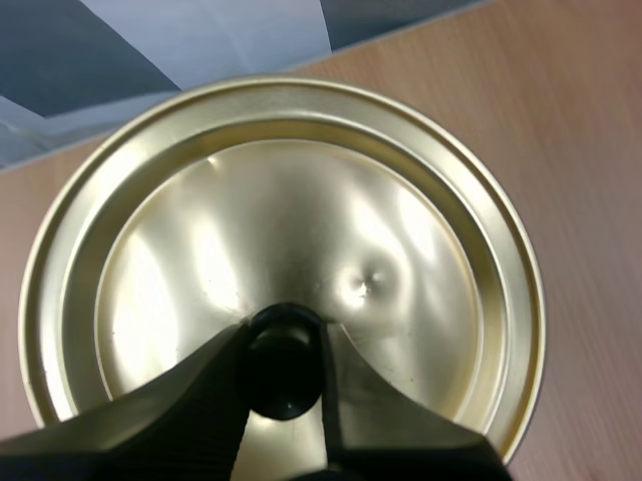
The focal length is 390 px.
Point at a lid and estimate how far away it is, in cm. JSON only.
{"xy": [257, 192], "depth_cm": 15.6}
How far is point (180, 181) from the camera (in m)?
0.156
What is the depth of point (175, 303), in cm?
15.7
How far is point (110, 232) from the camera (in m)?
0.152
